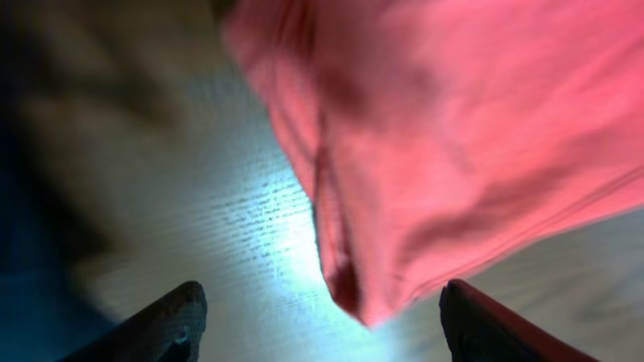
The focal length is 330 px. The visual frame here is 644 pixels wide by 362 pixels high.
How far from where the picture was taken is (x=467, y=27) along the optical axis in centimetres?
13.2

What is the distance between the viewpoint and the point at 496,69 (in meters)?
0.142

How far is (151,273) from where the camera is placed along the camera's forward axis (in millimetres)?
147

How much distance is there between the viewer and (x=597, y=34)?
0.147 metres

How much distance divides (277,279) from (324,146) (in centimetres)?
7.4

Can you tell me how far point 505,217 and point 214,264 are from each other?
156mm

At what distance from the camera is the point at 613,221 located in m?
0.208

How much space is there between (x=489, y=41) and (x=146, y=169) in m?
0.150

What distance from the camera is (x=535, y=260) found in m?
0.207

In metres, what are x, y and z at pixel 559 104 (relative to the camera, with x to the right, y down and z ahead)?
(0.115, -0.038, 0.158)

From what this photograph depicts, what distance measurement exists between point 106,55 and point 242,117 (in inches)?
1.91

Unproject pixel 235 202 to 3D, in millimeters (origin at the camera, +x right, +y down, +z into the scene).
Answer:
(-38, 9, 142)

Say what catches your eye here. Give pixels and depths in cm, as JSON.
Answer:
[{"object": "red fabric", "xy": [423, 151], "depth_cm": 14.7}]

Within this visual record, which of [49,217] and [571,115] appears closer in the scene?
[49,217]

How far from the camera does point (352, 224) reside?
156 millimetres

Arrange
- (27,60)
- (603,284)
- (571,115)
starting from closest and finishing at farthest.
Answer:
(27,60) < (571,115) < (603,284)

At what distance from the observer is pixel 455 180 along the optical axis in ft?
0.524

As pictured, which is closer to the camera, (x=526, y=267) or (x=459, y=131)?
(x=459, y=131)
